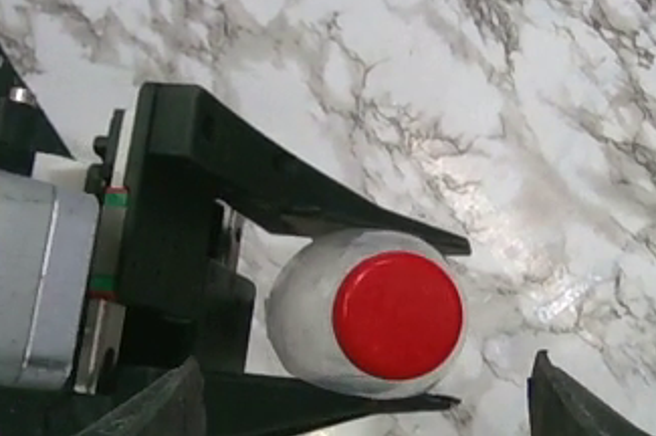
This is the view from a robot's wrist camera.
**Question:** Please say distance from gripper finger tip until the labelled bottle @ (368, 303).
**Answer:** Approximately 3.9 centimeters

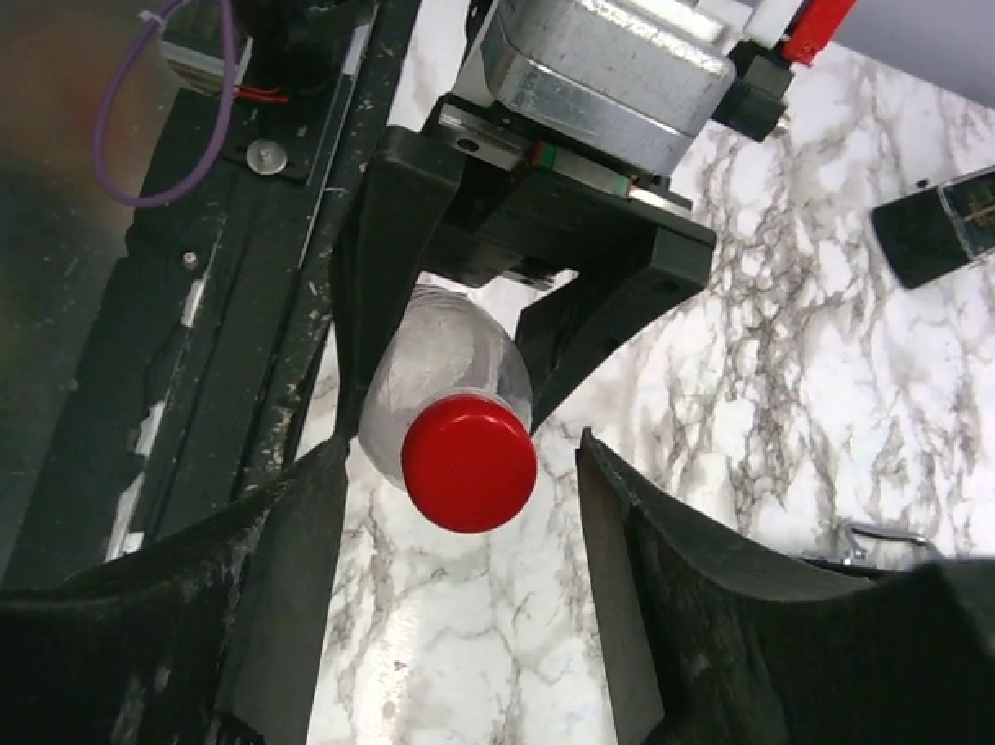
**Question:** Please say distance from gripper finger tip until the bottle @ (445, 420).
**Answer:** Approximately 1.0 centimeters

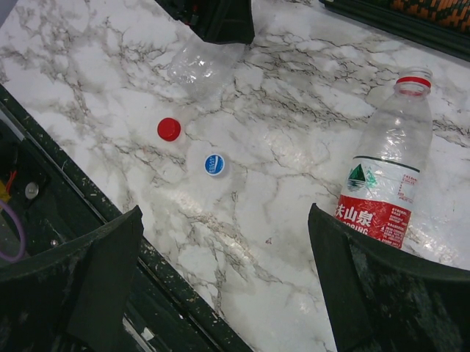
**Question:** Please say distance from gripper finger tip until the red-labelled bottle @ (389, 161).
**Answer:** Approximately 17.8 centimeters

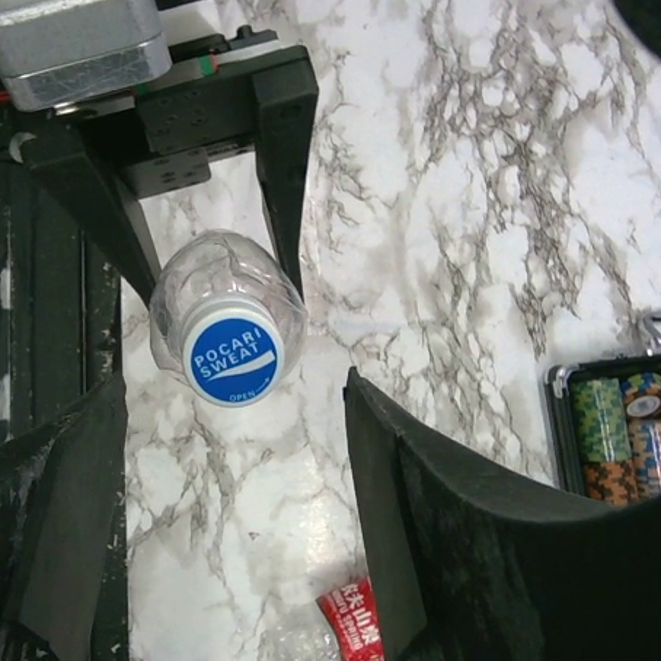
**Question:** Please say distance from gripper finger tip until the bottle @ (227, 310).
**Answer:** Approximately 2.2 centimeters

